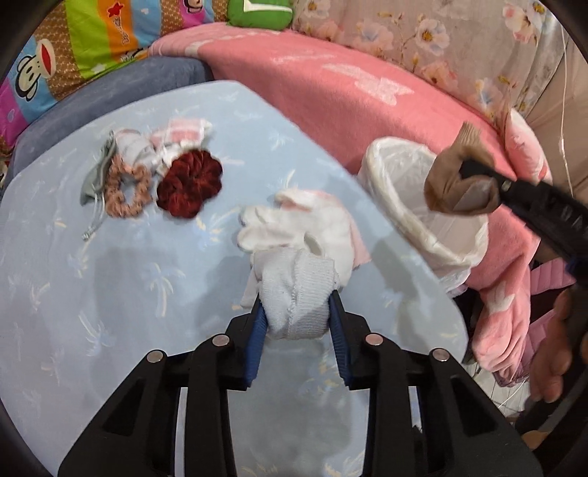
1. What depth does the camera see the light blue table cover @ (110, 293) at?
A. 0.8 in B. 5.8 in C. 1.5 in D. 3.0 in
B
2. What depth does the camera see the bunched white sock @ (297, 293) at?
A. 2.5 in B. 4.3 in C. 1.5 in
B
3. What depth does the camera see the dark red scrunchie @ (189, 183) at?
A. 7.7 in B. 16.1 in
A
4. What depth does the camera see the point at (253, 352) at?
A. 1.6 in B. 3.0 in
B
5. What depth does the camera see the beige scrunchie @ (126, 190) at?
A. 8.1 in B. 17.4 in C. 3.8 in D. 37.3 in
A
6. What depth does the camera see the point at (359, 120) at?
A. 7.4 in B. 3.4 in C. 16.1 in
C
